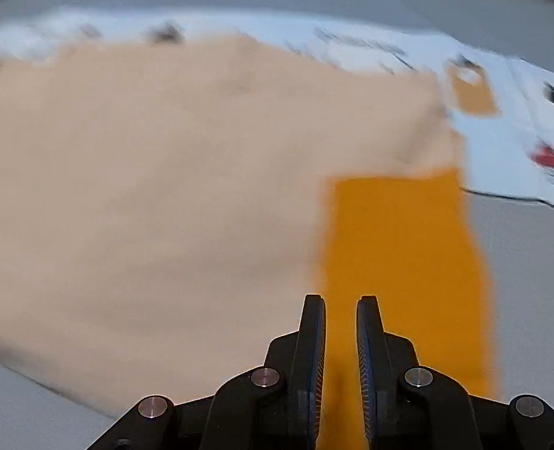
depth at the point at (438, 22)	0.544 meters
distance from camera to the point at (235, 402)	0.075 meters
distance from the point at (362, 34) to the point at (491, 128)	0.247 meters
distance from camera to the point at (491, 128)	0.391 meters
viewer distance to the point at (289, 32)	0.501 meters
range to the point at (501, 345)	0.254 meters
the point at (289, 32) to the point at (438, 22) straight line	0.284 meters
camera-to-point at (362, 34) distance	0.500 meters
